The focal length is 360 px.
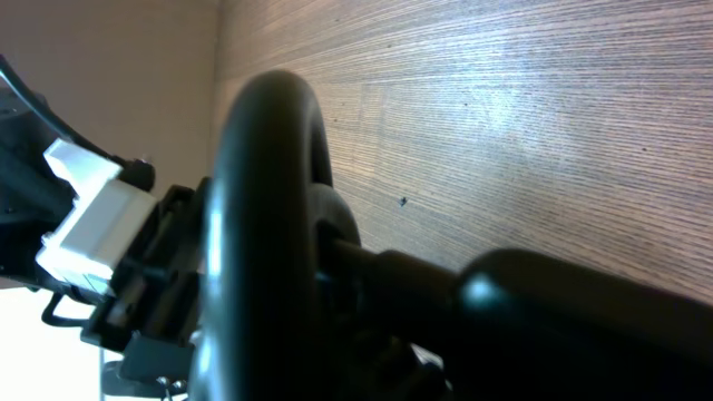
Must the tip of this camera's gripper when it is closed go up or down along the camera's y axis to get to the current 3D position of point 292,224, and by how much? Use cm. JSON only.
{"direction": "up", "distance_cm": 3.1}

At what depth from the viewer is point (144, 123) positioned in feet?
2.674

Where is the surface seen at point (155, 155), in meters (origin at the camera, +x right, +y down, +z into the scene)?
(-0.463, -0.103, 0.842)

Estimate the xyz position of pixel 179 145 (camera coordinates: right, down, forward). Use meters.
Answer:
(-0.416, -0.130, 0.866)

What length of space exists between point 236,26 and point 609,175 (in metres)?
0.736

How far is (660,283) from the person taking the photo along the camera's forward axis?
0.179 m

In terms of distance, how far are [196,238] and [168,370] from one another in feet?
0.237

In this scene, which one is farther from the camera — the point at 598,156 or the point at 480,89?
the point at 480,89

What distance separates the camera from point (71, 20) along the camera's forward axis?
70.9 cm

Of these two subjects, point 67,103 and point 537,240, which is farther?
point 67,103

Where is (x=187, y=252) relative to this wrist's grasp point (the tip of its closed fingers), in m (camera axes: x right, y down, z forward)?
(-0.095, -0.004, 0.113)

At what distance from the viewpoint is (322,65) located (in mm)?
450

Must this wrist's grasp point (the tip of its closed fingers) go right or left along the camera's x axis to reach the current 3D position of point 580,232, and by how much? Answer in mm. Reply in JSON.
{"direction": "right", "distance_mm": 133}

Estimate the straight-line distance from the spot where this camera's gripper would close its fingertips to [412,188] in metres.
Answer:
0.236

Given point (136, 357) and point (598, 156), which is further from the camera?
point (598, 156)

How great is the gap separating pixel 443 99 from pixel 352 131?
12.8cm

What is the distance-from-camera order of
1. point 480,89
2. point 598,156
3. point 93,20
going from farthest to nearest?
point 93,20
point 480,89
point 598,156

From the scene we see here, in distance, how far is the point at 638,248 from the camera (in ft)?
0.612

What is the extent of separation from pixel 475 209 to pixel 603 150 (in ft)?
0.299

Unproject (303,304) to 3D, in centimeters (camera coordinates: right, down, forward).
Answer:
(-0.7, 1.4, 4.9)

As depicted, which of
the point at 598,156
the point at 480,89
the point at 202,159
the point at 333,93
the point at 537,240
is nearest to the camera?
the point at 598,156

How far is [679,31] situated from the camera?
0.174 m

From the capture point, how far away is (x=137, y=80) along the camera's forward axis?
789 mm

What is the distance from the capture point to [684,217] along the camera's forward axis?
0.564 feet

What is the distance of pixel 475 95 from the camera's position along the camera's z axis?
26.9 cm

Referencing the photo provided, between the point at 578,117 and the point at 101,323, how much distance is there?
0.928ft

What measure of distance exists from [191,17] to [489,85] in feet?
2.615
